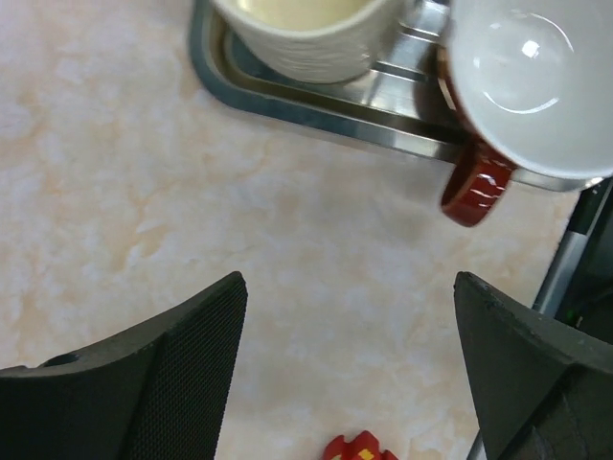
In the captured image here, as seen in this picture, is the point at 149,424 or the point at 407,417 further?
the point at 407,417

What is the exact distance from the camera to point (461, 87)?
0.160 m

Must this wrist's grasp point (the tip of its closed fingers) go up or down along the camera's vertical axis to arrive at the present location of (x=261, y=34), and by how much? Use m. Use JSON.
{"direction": "up", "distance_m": 0.095}

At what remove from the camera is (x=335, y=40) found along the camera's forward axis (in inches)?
6.50

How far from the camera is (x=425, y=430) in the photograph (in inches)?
11.10

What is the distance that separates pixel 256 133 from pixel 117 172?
9.3cm

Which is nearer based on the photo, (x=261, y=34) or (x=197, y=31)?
(x=261, y=34)

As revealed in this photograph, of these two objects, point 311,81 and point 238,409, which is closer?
point 311,81

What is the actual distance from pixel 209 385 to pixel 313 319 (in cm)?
16.7

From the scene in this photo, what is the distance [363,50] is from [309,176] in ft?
0.288

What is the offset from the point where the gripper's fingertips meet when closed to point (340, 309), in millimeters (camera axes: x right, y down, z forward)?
(7, 33, 124)

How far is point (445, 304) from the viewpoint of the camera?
0.856 feet

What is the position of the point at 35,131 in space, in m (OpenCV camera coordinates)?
(-0.169, -0.062, 0.277)

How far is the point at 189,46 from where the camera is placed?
249 millimetres

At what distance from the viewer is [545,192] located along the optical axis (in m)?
0.238

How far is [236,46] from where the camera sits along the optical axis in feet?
0.800

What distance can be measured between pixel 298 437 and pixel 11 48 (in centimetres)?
31.1

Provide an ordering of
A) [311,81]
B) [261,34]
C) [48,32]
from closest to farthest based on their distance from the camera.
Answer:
[261,34]
[311,81]
[48,32]

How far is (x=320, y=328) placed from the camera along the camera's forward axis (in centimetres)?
27.7

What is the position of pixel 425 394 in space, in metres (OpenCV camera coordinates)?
(0.082, 0.113, 0.276)

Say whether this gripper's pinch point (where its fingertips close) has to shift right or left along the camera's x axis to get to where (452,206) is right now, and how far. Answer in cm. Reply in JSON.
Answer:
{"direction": "right", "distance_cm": 5.1}

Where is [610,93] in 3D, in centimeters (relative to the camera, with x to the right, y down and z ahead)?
(14.7, -6.6, 18.5)

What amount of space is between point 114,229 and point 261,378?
0.139 meters

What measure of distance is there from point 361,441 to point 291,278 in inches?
4.94

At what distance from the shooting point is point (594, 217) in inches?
9.24

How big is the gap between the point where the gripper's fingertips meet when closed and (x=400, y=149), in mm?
121

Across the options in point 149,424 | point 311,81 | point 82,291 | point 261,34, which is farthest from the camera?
point 82,291
